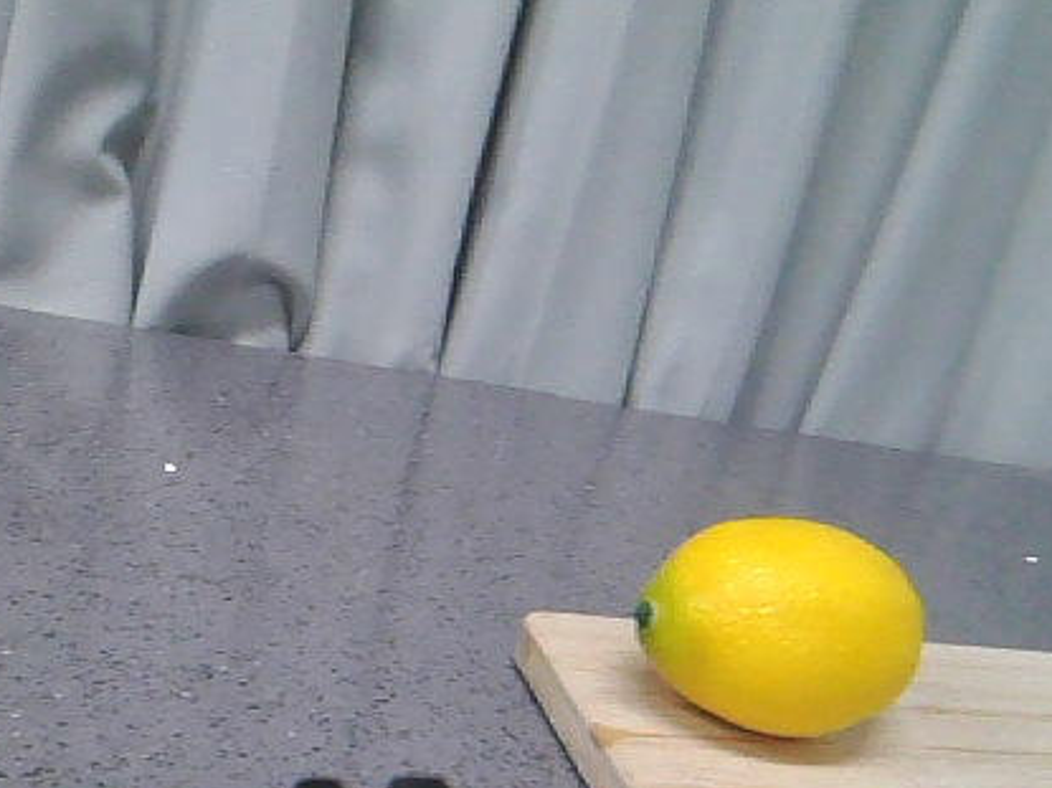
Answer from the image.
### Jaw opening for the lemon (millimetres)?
82 mm

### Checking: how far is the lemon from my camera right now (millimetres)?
352 mm

